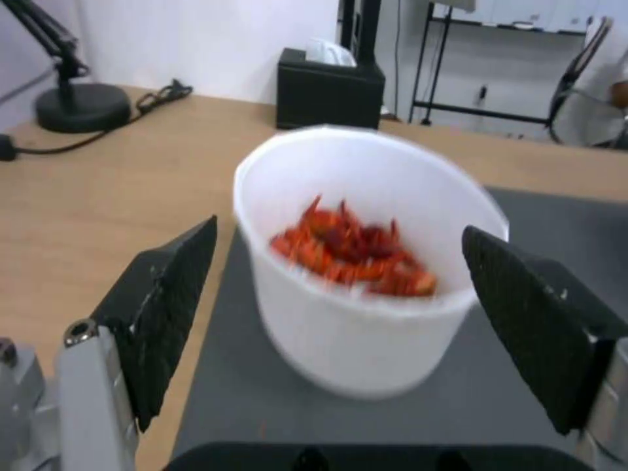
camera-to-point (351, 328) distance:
21 cm
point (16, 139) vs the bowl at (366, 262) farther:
point (16, 139)
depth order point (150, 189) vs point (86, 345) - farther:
point (150, 189)
